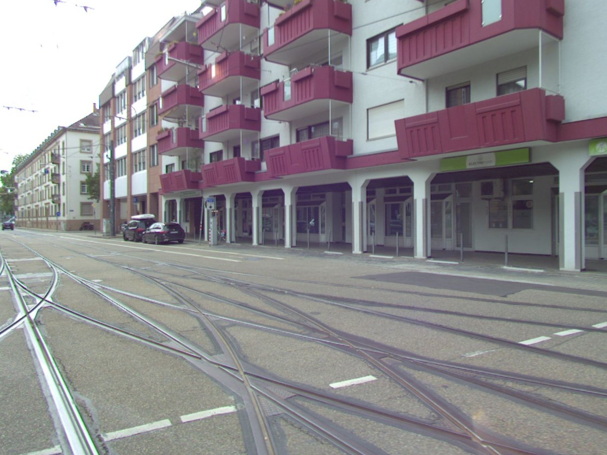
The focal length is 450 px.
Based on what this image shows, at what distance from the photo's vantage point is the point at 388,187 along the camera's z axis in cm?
2233

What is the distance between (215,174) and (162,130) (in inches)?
327

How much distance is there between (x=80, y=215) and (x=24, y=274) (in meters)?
60.3

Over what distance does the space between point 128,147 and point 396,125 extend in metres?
34.5

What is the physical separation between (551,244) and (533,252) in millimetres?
710

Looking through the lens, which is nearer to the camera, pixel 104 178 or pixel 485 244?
pixel 485 244

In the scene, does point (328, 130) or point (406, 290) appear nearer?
point (406, 290)

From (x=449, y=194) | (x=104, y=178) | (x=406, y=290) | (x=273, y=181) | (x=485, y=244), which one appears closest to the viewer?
(x=406, y=290)

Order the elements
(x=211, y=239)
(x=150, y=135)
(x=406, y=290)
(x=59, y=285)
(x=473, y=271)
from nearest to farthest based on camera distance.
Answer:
(x=406, y=290) → (x=59, y=285) → (x=473, y=271) → (x=211, y=239) → (x=150, y=135)

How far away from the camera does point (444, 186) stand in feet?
65.4

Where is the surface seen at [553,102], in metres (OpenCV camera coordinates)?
(6.33, -3.08, 11.27)

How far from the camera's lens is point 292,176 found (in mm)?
20964

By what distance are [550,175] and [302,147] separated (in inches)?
374

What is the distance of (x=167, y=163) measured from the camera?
35.7 meters

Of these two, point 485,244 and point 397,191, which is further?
point 397,191

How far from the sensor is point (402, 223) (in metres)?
21.4

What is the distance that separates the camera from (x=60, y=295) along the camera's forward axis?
973 cm

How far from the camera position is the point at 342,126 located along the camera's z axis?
61.6 ft

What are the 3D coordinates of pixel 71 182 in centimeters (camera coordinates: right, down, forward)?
(-3533, -675, 6798)

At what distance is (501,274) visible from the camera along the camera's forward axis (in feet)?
40.2

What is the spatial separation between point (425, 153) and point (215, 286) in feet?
25.7

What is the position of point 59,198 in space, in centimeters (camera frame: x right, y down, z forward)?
(-3947, -463, 7255)

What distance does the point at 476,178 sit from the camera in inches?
692
